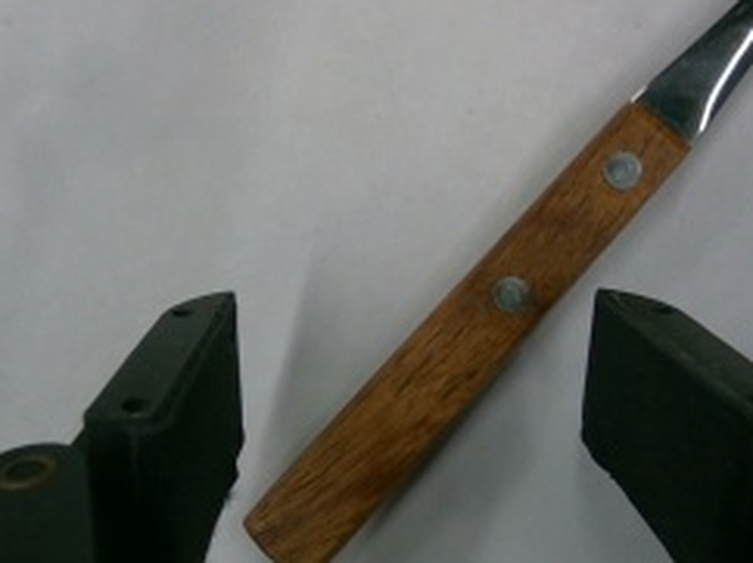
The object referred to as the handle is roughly 4 inches long.
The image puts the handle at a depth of 4 inches.
